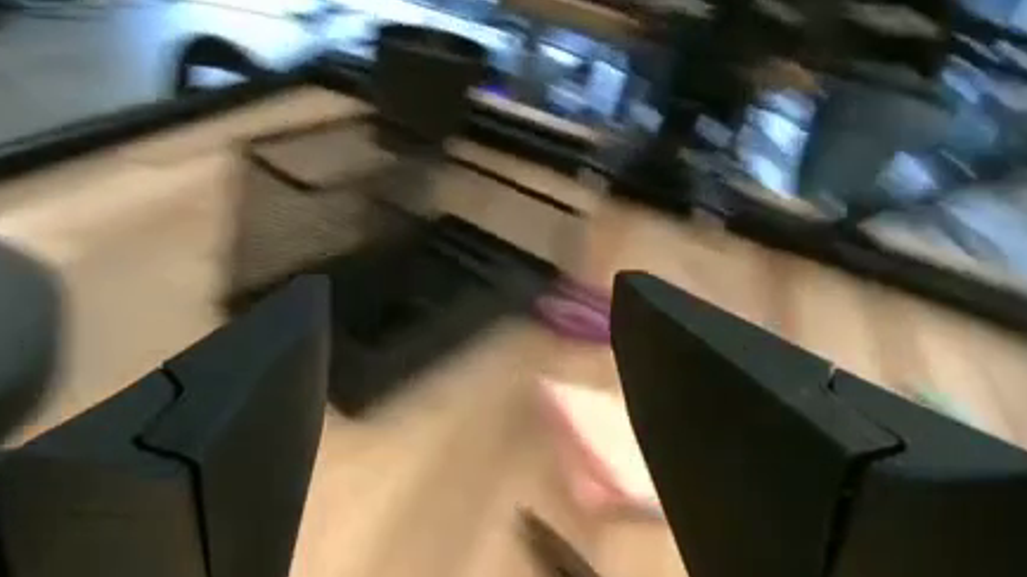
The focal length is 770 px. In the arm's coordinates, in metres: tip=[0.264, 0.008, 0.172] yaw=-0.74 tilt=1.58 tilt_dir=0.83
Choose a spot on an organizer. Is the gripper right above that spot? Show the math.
Organizer: pixel (403, 195)
Spot straight below the gripper: below the picture
Offset right in the picture ≈ 0.015 m
Offset up in the picture ≈ 0.292 m
Picture right, in the arm's axes = (cos(yaw), sin(yaw)) = (cos(-0.74), sin(-0.74)) = (0.738, -0.674)
Picture up, in the arm's axes = (-sin(yaw), cos(yaw)) = (0.674, 0.738)
Move = offset right * picture right + offset up * picture up = 0.015 * (0.738, -0.674) + 0.292 * (0.674, 0.738) = (0.208, 0.205) m
Goal = tip + move = (0.264, 0.008) + (0.208, 0.205) = (0.472, 0.213) m
Length of the move = sqrt(0.208^2 + 0.205^2) = 0.292 m
Lined up (within 0.02 m)? 0.292 >= 0.02, so no
